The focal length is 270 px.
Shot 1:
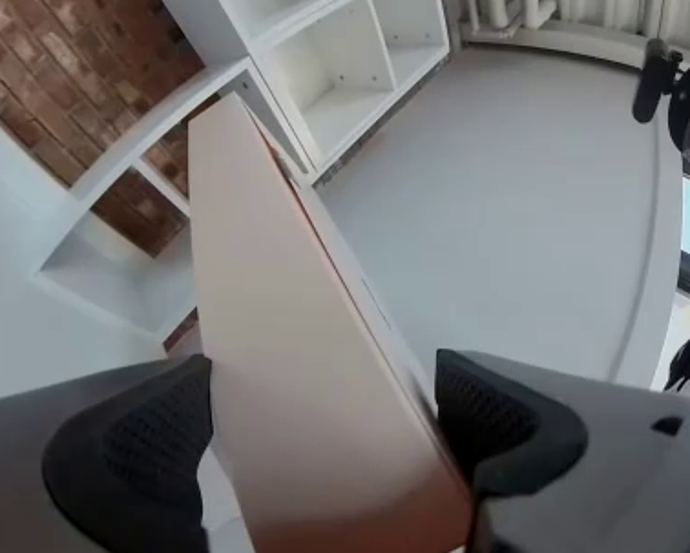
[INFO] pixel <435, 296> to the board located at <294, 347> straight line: 68.5 cm
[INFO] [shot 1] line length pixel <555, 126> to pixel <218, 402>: 126.8 cm
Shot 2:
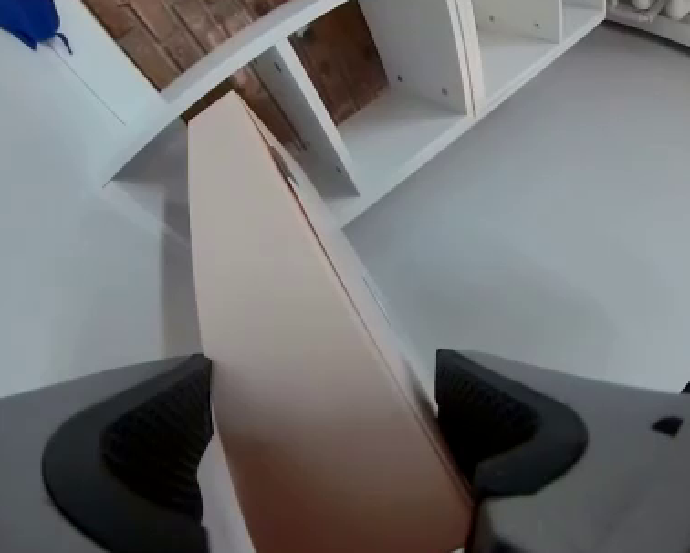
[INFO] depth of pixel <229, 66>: 20.9 cm
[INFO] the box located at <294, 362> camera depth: 9.3 cm
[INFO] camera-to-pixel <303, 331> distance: 9.7 cm
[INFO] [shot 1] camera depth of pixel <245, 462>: 7.5 cm
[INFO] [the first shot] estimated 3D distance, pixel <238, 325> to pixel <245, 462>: 4.4 cm
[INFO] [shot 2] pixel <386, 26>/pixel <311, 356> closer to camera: pixel <311, 356>
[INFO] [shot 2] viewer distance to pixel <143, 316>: 22.7 cm
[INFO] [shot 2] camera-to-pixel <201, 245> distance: 11.5 cm
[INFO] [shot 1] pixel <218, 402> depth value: 8.3 cm
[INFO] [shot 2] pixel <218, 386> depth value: 9.7 cm
